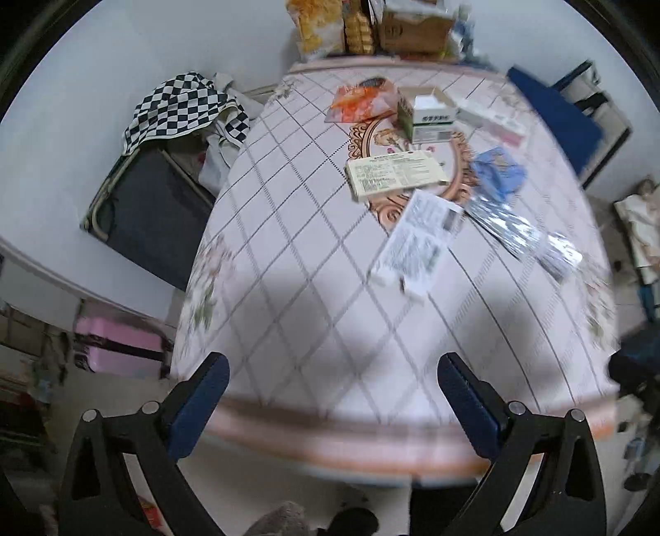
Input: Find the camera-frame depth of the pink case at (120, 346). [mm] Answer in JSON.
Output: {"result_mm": 743}
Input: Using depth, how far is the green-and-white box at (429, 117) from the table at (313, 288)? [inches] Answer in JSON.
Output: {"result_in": 12.4}
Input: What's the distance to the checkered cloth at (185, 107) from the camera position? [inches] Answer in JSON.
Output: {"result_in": 28.0}
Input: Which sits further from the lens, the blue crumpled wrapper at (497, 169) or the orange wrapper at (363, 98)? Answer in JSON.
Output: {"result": "orange wrapper"}
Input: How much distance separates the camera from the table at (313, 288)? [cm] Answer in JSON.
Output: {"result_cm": 29.2}
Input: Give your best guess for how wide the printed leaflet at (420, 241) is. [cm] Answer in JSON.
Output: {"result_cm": 6.5}
